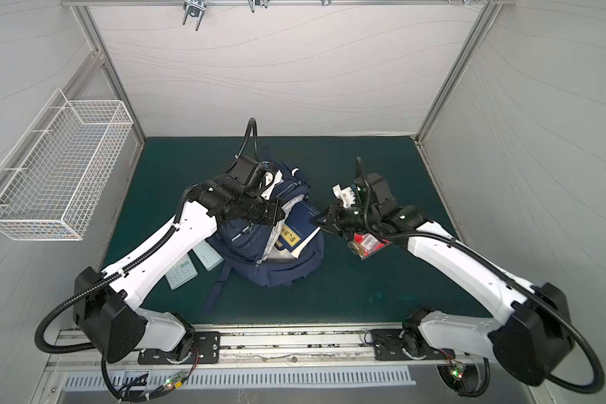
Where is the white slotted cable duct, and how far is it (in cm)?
(305, 375), 72.0 cm
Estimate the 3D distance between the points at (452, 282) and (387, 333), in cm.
35.1
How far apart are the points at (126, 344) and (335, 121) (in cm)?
100.9
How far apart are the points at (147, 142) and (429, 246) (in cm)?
110.9
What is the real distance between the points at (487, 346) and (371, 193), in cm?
31.3
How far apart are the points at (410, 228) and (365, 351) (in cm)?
40.6
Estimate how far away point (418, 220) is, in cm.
58.0
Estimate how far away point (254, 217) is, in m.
0.651
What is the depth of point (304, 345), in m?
0.769
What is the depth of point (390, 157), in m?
1.201
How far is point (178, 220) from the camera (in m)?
0.484
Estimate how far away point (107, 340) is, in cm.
40.2
